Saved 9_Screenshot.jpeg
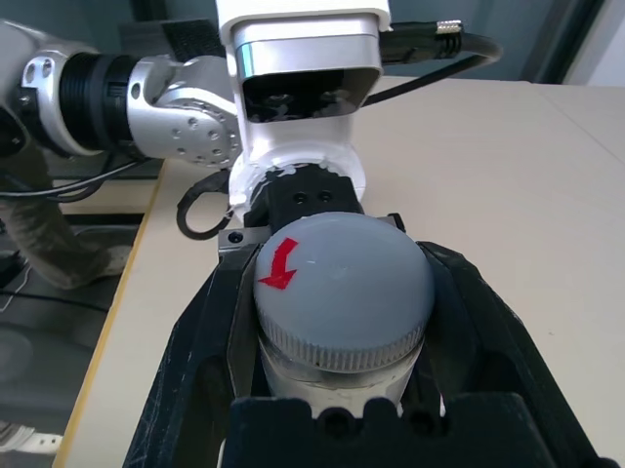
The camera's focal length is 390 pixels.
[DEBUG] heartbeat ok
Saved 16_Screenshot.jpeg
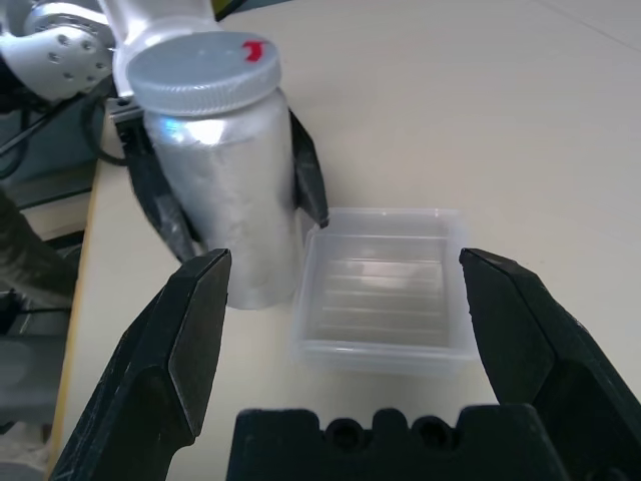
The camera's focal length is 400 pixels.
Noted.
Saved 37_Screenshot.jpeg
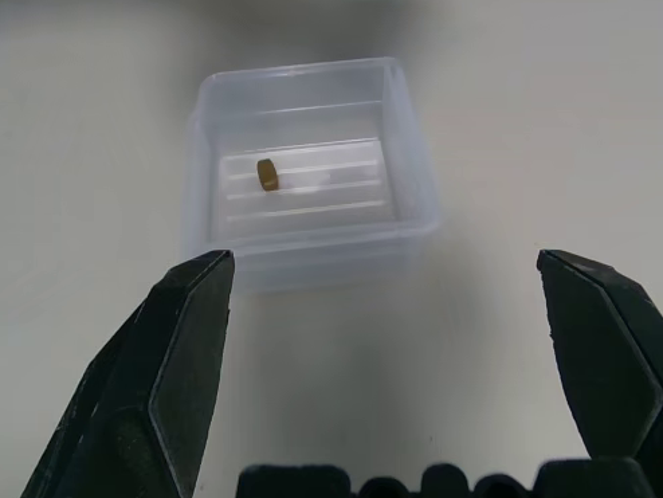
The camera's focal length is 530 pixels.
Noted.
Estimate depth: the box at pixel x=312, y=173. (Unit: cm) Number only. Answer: 27.0
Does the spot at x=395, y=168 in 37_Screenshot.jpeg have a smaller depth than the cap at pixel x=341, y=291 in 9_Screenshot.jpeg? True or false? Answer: False.
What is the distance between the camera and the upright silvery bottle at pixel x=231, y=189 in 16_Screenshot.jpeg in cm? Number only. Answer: 14.3
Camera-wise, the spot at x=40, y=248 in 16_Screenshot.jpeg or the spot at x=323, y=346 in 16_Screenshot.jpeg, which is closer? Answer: spot at x=323, y=346 in 16_Screenshot.jpeg
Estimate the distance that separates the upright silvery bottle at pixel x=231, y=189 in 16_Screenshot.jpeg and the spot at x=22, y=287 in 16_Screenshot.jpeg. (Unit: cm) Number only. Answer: 96.3
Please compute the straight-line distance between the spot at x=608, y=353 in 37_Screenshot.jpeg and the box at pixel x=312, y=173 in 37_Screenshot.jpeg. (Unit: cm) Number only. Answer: 19.6
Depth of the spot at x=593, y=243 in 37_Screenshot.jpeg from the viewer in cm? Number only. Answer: 23.8
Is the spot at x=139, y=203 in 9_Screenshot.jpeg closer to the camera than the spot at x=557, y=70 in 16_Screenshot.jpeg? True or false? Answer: False.
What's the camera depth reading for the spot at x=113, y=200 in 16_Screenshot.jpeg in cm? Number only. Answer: 37.0
